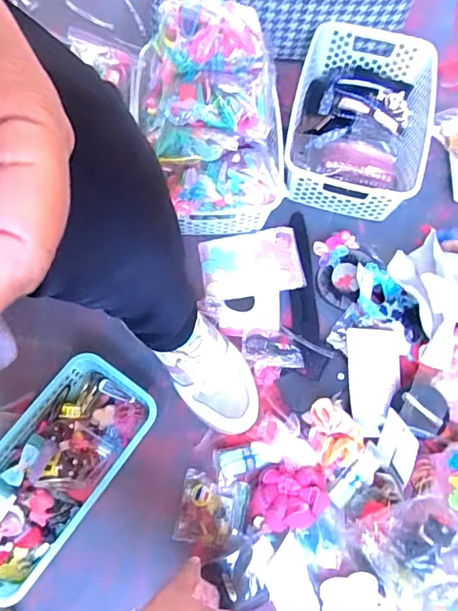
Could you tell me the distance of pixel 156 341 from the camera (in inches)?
21.12

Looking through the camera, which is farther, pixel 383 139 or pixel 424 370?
pixel 383 139

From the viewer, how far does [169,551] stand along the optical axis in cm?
56.6

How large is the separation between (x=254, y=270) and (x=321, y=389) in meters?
0.190

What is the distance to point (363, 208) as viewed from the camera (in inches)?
26.92

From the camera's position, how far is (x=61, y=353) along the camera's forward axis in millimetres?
636

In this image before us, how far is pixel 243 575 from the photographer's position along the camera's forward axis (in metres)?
0.537

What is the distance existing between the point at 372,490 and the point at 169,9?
638 millimetres

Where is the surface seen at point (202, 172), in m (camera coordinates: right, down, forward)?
(-0.033, -0.166, 0.583)

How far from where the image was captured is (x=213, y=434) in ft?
1.975

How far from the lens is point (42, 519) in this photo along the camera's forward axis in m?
0.543

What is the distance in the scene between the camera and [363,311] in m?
0.644

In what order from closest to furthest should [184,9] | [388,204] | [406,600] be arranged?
1. [406,600]
2. [184,9]
3. [388,204]

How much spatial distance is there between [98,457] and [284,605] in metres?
0.276

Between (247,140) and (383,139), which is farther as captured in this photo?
(383,139)

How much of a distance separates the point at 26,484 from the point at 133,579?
0.554 feet

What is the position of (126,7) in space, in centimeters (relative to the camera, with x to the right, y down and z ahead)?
(-19.6, -57.0, 89.5)

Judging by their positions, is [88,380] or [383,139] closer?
[88,380]

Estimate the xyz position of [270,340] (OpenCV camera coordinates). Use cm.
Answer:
(5.5, 4.6, 63.0)

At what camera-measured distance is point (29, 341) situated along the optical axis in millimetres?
633

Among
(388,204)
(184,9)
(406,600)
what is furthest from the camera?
(388,204)

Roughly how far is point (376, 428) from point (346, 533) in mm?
131

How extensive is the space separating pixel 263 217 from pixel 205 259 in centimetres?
10.4
